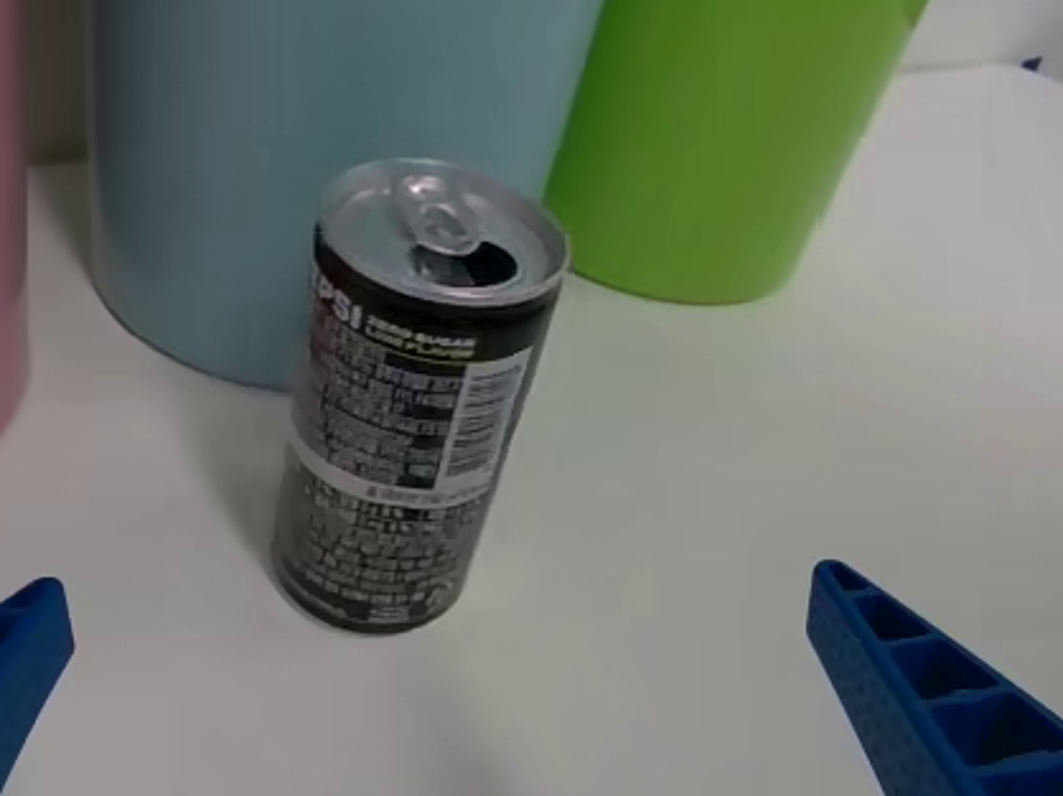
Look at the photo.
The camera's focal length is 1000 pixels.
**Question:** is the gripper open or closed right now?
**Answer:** the gripper is open.

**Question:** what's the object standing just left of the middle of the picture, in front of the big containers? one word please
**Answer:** can

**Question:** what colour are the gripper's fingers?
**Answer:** the gripper's fingers are blue.

**Question:** Can I get the width of the small dark aluminum can at (x=415, y=398)? A rough figure will do.
**Answer:** 2 in

